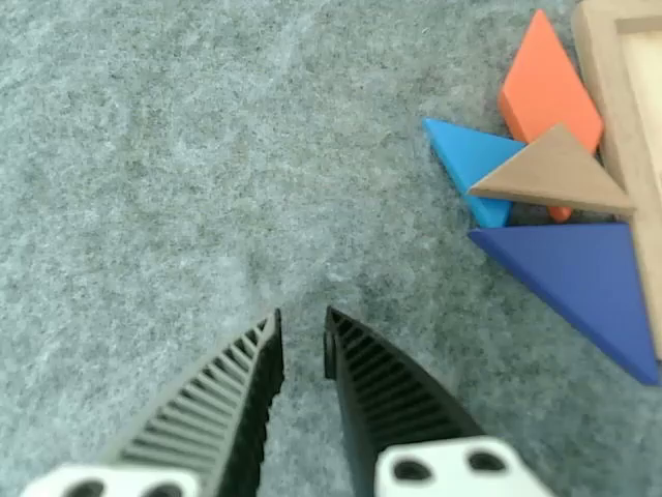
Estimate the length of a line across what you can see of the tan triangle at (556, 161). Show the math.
Physical span ~ 2.7 cm
Edges: (551, 206), (562, 125)
Span in the image = sqrt((562 - 551)**2 + (206 - 125)**2) = 82 px
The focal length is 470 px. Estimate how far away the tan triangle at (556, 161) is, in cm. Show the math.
Depth = focal length * physical span / span in the image = 470 * 2.7 / 82 = 15.5 cm
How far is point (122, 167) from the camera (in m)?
0.168
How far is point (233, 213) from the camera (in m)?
0.160
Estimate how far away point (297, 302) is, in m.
0.150
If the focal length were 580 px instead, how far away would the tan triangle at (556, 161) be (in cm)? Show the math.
Depth = focal length * physical span / span in the image = 580 * 2.7 / 82 = 19.1 cm
